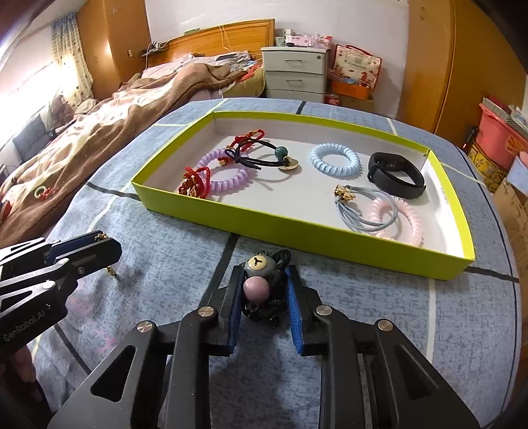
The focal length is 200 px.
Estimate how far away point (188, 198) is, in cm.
12.7
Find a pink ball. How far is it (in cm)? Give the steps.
Location: (261, 279)
Edges: (246, 299), (265, 280)
Span in the image = sqrt((265 - 246)^2 + (299 - 280)^2) = 27 px
Actual span ≈ 1.4 cm
Depth = focal length * actual span / span in the image = 200 * 1.4 / 27 = 10.4 cm
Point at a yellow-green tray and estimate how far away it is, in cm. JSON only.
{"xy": [297, 228], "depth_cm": 11.4}
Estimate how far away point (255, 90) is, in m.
1.054
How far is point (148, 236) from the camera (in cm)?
15.0
